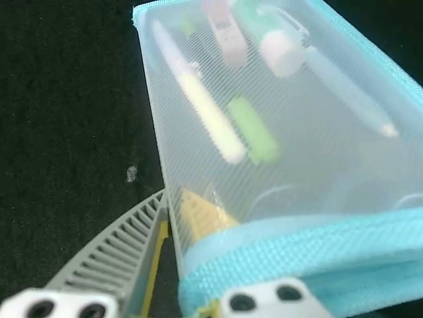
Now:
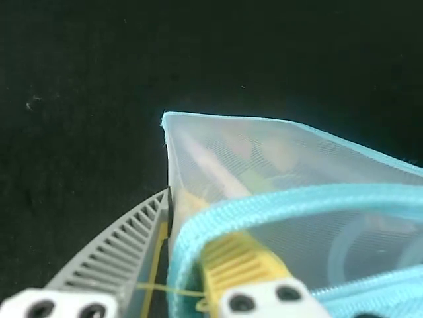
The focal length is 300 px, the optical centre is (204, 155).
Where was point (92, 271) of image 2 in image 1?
on the gripper
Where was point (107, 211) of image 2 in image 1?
[69, 119]
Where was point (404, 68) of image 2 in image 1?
out of view
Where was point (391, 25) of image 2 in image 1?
out of view
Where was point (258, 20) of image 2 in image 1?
out of view
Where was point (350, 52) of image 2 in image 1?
out of view
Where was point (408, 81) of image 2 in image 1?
out of view
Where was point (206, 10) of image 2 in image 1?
out of view
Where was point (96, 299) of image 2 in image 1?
on the gripper
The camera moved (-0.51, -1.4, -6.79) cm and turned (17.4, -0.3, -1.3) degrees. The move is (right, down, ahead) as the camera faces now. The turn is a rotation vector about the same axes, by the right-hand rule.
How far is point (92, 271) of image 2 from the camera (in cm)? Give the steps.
Match in image 1: it moves with the camera, so can't triangulate
Depth ≈ 8.8 cm
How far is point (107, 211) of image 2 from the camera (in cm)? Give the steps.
Match in image 1: (69, 119)
Lens distortion: small
Without the rotation = (69, 119) rotated by (-17.4, 0.3, 1.3) degrees = (70, 208)
Disparity in x = 70 - 107 = -37 px
Pixels from centre = 70 - 204 = -134 px
Depth = (focal length × move right - pixels from centre × move ahead) / disparity = (300 × (-0.51) - (-134) × (-6.79)) / (-37) = (-153 - 909.86) / (-37) = -1062.86 / (-37) = 28.7 cm
